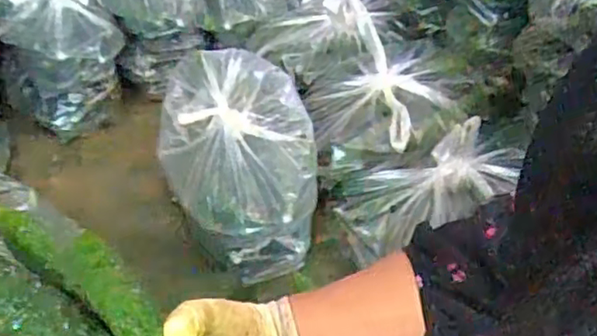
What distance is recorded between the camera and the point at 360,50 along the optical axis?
44.23 inches

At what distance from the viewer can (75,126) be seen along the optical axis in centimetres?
120.1

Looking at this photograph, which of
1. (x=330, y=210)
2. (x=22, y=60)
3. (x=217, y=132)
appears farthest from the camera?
(x=22, y=60)

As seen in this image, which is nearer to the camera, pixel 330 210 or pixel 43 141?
pixel 330 210

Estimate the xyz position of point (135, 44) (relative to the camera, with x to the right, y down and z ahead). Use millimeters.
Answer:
(-310, -235, 1183)

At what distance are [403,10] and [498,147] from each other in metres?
0.46

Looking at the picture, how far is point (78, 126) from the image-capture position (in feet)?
3.95

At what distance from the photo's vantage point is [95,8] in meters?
1.18

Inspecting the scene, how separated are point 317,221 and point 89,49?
0.53 m

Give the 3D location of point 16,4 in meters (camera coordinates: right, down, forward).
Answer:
(-0.500, -0.291, 1.110)

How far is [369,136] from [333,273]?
0.723 ft

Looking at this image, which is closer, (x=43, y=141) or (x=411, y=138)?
(x=411, y=138)

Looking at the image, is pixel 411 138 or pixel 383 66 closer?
pixel 411 138

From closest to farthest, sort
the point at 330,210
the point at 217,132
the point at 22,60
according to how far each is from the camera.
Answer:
the point at 217,132 → the point at 330,210 → the point at 22,60

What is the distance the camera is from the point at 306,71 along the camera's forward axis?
3.794 feet

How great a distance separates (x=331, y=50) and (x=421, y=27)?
228 mm

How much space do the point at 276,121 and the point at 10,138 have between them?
20.08 inches

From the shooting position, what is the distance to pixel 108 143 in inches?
48.51

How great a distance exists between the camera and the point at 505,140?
3.305 ft

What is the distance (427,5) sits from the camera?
131.5cm

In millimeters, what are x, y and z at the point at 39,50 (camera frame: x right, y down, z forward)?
(-456, -208, 1104)

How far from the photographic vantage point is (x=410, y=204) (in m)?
0.96

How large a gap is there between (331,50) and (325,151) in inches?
10.81
